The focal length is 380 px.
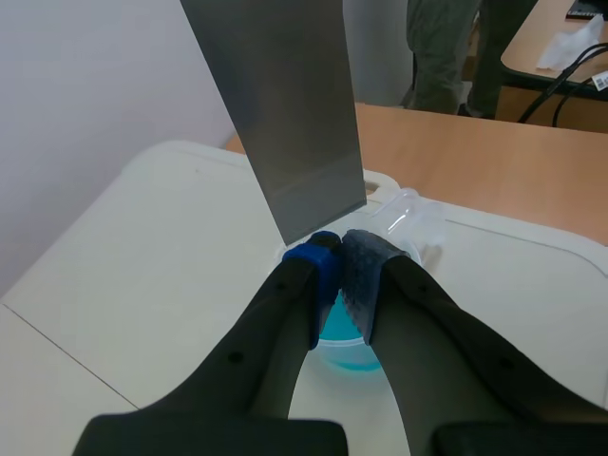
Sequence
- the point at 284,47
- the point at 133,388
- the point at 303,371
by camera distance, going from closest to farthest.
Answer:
the point at 284,47
the point at 303,371
the point at 133,388

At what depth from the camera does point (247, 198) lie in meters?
0.411

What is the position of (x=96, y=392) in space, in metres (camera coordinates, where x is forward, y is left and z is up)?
(0.318, 0.181, -0.135)

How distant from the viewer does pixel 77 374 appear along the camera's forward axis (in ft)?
1.091

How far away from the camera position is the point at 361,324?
120 mm

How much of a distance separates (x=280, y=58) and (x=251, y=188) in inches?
11.88

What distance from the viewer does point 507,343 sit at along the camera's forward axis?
0.072m

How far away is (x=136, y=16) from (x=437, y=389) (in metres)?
0.704

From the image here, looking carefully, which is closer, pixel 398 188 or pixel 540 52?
pixel 398 188

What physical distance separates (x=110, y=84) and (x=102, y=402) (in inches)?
19.15

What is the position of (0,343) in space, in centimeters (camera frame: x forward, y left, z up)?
(37.6, 31.2, -11.0)

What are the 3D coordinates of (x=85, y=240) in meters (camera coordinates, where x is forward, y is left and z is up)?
(0.436, 0.261, -0.006)

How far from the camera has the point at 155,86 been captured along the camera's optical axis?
650 millimetres

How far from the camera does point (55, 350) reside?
1.164 feet

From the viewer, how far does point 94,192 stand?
605 millimetres

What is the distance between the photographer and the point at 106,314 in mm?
364

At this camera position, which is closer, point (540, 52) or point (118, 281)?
point (118, 281)

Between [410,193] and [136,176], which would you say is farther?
[136,176]

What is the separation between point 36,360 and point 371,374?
0.317 m

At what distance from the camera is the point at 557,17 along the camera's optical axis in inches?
31.18

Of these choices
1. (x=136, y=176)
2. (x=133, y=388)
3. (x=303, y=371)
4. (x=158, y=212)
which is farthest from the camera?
(x=136, y=176)

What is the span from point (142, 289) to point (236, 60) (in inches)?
12.27

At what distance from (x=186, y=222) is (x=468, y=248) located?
0.287 meters
